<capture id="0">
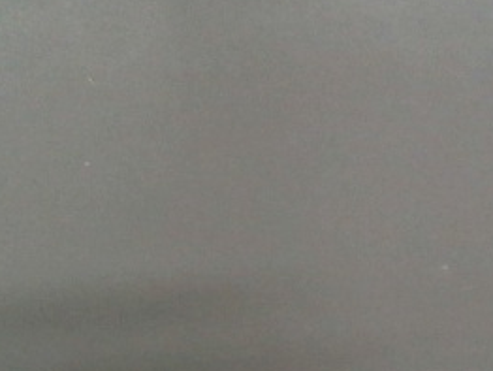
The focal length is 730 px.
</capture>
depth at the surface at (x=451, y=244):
22.3 in.
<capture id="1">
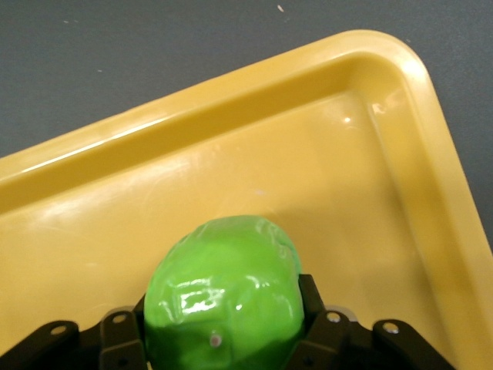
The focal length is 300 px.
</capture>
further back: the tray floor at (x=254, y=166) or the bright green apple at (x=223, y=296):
The tray floor.
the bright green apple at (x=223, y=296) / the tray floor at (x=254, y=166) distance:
3.7 in.
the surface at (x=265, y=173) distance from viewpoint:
7.2 in.
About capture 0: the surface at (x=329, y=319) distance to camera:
23.0 in.
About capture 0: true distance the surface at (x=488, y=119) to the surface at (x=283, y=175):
6.5 in.
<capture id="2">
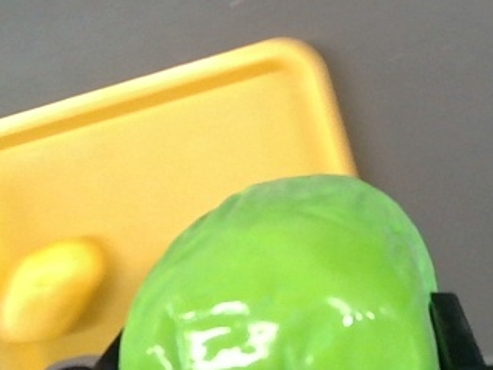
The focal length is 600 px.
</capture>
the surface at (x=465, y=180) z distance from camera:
18.4 in.
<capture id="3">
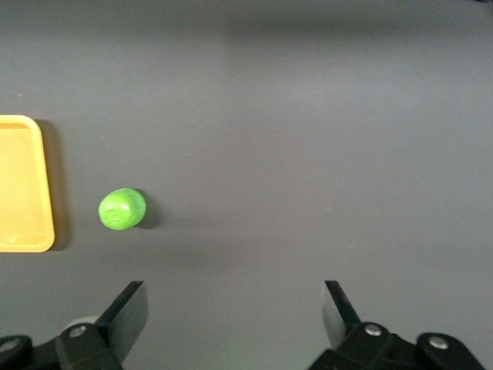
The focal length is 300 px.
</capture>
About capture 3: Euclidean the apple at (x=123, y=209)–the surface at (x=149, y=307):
9.5 in.
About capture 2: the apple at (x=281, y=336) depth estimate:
4.6 in.
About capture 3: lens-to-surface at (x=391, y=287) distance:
23.6 in.
